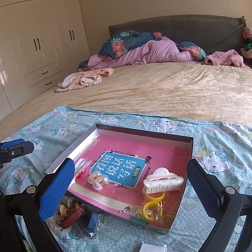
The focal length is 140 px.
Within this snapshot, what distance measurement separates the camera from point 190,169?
0.101 metres

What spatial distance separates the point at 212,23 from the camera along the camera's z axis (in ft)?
3.918

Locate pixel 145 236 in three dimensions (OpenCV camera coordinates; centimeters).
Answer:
(3.2, 18.8, 18.4)

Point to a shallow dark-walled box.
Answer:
[189, 152]

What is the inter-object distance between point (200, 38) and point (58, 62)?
2.322 meters

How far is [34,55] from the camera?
1.711 m

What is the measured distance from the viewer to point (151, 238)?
7.02 inches

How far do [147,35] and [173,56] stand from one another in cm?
46.6

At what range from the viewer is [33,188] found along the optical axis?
0.231ft

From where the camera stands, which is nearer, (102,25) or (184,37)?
(184,37)

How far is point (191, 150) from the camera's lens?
284 millimetres

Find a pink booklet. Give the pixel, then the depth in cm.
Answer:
(154,152), 34.5 cm

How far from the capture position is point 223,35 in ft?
3.856

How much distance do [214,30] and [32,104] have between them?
2.182m

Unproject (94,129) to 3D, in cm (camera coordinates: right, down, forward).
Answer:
(-10.0, 1.3, 44.4)

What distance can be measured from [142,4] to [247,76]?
6.295 feet

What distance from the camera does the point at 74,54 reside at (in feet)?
7.854

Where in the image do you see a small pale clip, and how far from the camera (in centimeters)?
[97, 179], 26.3 centimeters

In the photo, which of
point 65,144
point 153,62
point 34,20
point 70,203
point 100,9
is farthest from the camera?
point 100,9

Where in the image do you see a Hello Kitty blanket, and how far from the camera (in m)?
(247, 161), 0.236 m

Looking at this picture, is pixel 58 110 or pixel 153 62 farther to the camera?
pixel 153 62
